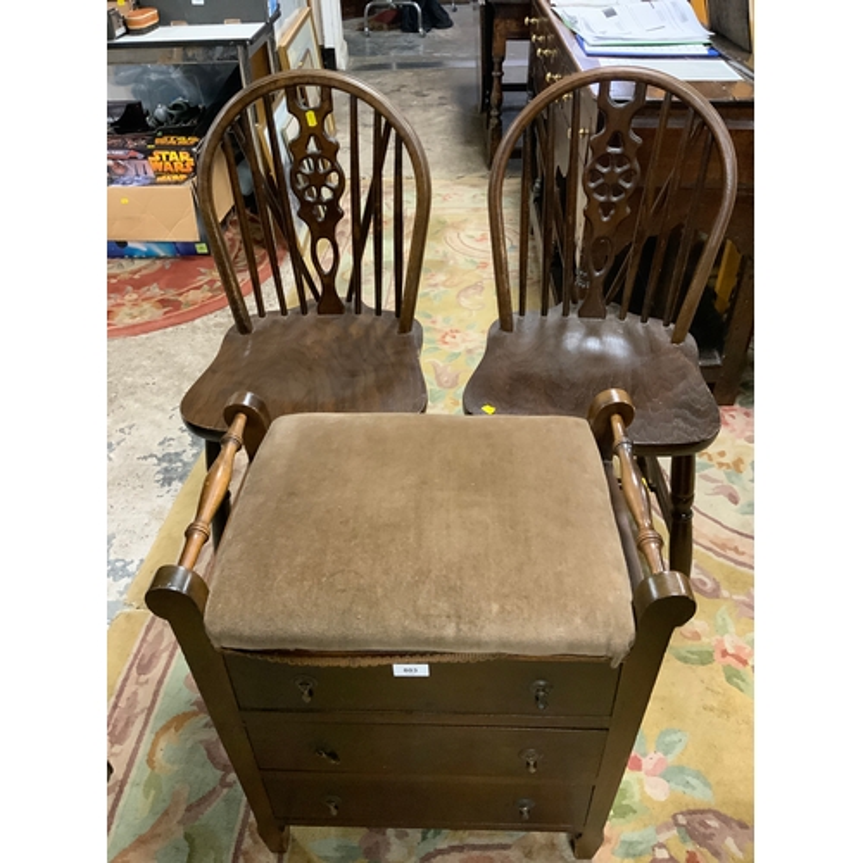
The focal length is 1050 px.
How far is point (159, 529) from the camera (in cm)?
201.4
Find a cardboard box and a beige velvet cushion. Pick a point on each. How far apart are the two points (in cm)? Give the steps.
Cardboard box: at (164, 211), depth ≈ 278.4 cm
Beige velvet cushion: at (423, 539), depth ≈ 124.0 cm
Difference in the image plane ≈ 99.5 cm
Depth difference = 278.4 − 124.0 = 154.4 cm
Straight-line distance = √(difference in the image plane² + depth difference²) = √(99.5² + 154.4²) = 183.7 cm
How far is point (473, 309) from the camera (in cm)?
263.7
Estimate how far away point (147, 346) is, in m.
2.550
